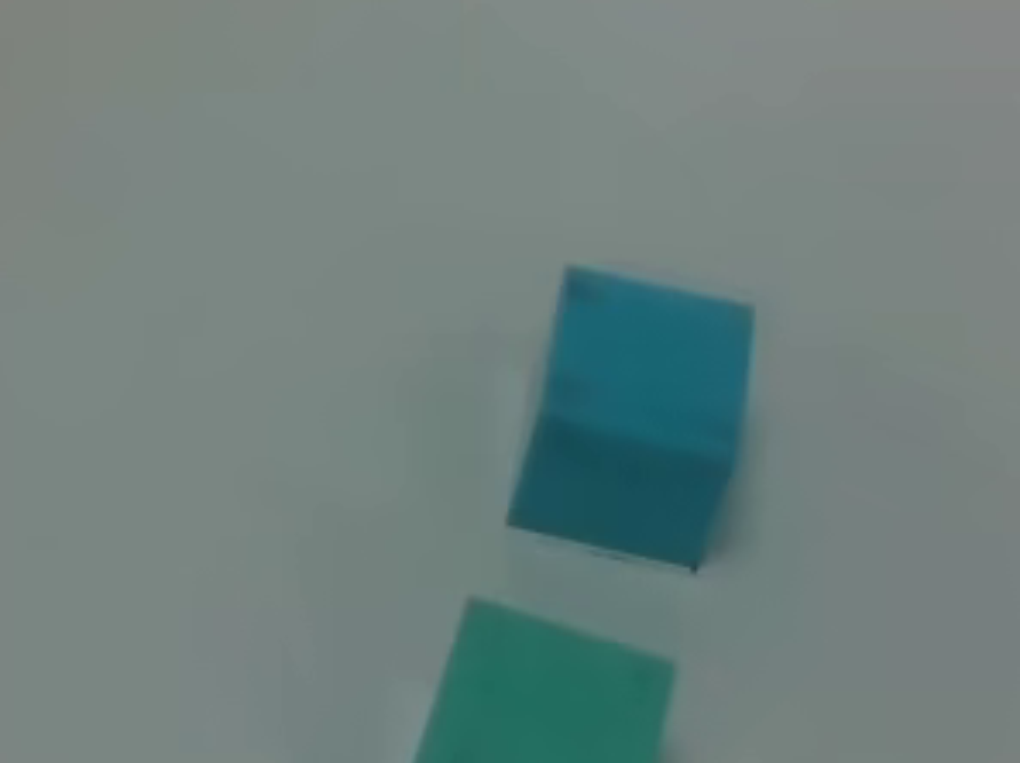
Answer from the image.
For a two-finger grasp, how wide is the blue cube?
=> about 4.0 cm
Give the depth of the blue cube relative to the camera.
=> about 40.9 cm
